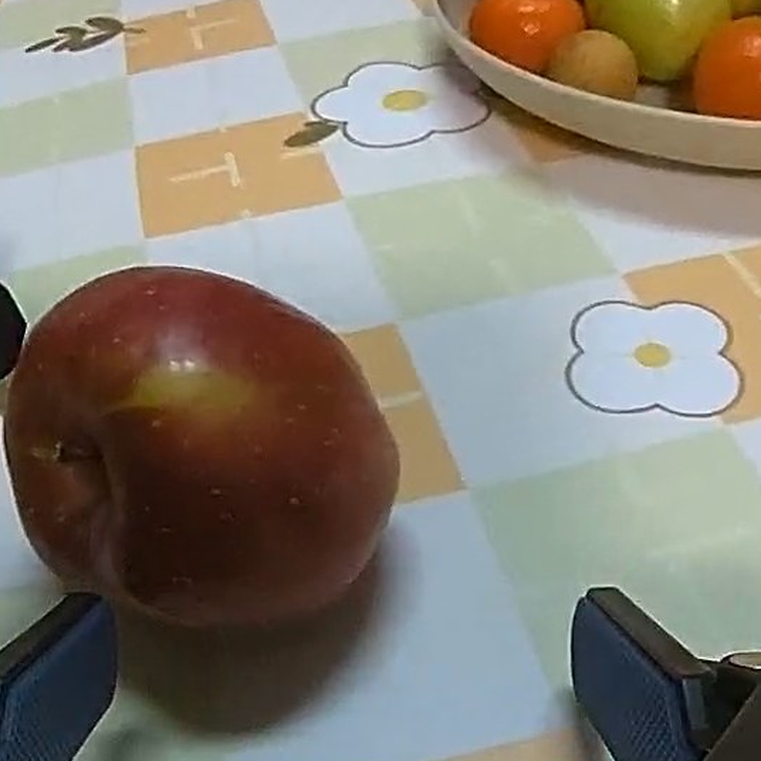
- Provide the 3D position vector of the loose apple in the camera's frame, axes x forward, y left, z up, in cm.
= (15.4, 2.1, -1.3)
